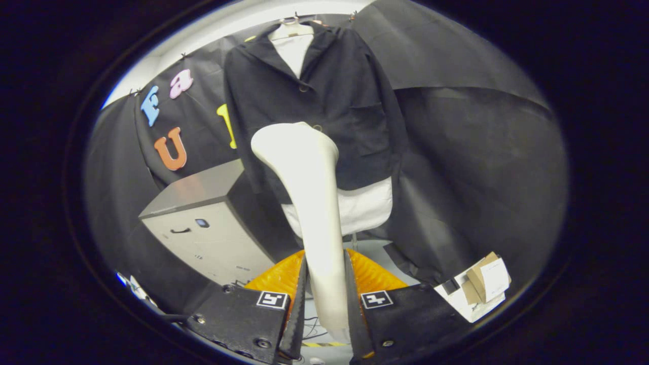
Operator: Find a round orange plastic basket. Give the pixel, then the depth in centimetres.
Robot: The camera can't see the round orange plastic basket from here.
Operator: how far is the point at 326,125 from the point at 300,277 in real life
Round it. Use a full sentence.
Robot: The Euclidean distance from the point at 300,277 to the point at 326,125 measures 37cm.
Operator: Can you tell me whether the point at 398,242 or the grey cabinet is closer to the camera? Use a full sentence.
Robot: Comparing how far the point at 398,242 and the grey cabinet are from the camera, the nearer is the grey cabinet.
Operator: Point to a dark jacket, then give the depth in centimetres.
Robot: 335,97, 35cm
